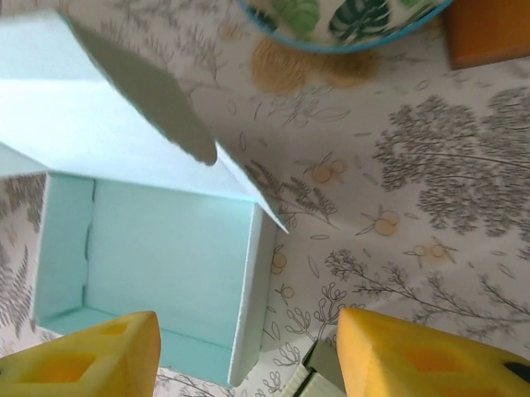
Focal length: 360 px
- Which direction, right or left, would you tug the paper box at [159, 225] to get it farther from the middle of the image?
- Left.
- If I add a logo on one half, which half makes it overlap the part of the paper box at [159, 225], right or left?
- Left.
